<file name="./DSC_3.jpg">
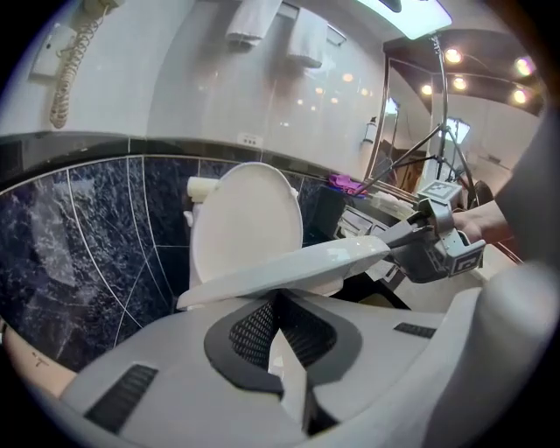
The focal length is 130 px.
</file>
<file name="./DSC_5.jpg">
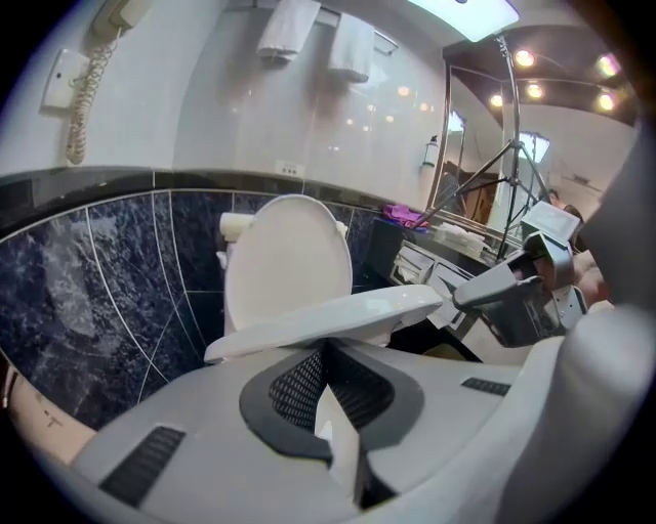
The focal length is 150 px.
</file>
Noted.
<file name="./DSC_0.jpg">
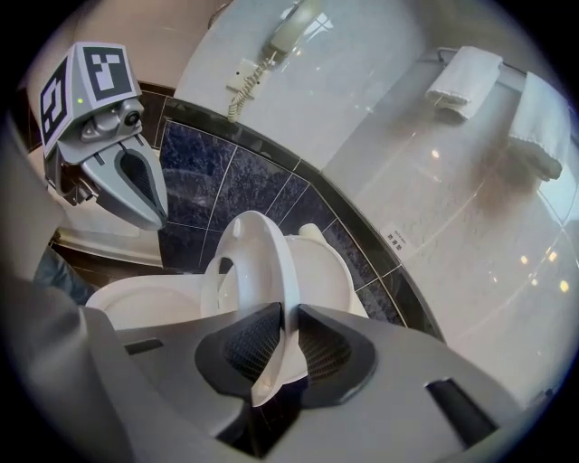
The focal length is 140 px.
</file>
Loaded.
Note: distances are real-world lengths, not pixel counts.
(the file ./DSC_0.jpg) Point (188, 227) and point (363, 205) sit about 0.71m from each other.
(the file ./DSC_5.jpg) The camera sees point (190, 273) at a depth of 0.50m.
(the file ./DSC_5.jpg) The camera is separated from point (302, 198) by 0.37m.
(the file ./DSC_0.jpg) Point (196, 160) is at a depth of 0.36m.
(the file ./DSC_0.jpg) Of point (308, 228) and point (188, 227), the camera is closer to point (308, 228).
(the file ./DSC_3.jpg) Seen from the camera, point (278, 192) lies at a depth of 0.40m.
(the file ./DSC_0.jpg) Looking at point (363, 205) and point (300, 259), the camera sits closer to point (300, 259).
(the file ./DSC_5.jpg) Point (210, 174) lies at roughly 0.40m from the camera.
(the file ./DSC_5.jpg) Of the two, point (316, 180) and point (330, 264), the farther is point (316, 180).
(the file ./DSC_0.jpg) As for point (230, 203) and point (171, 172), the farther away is point (230, 203).
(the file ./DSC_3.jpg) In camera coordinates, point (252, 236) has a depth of 0.40m.
